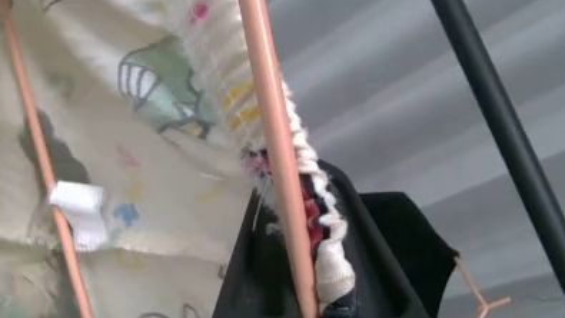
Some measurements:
the spot at pixel x=452, y=100 depth (from camera)	102.4 centimeters.
camera range gap the spot at pixel x=296, y=63 over the spot at pixel x=499, y=29	27.7 centimeters.
the spot at pixel x=531, y=105 depth (from camera)	93.7 centimeters.
the spot at pixel x=392, y=106 camera distance	110.3 centimeters.
estimated 3D distance, the spot at pixel x=376, y=181 to the spot at pixel x=499, y=29	40.7 centimeters.
the spot at pixel x=478, y=149 z distance from camera	98.2 centimeters.
